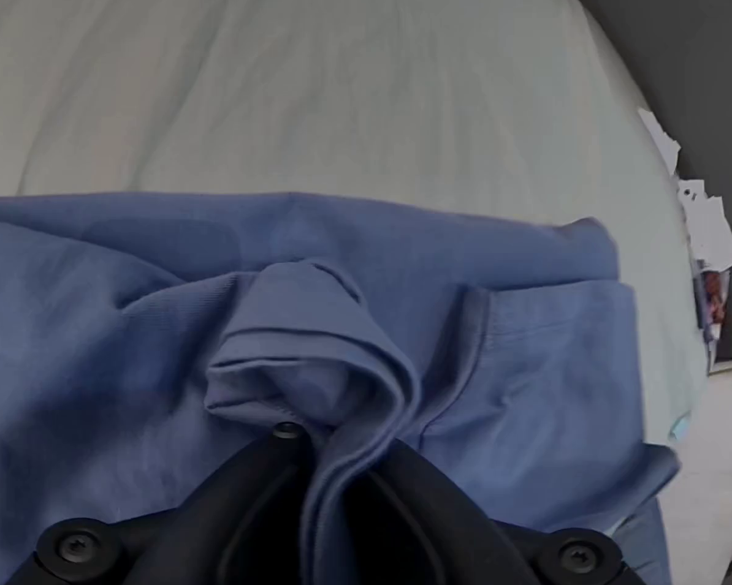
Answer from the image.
The spot at pixel (344, 27) is at a depth of 6.6in.
Along the optical axis, the spot at pixel (571, 97) lies beyond the spot at pixel (490, 451) by 6.1in.
The spot at pixel (344, 27) lies at a distance from the spot at pixel (571, 97) of about 11.4in.
In this image, the spot at pixel (433, 445) is behind the spot at pixel (143, 95) by roughly 1.5in.
The spot at pixel (425, 134) lies at roughly 7.0in from the camera.
The spot at pixel (389, 39) appears at a camera distance of 7.2in.
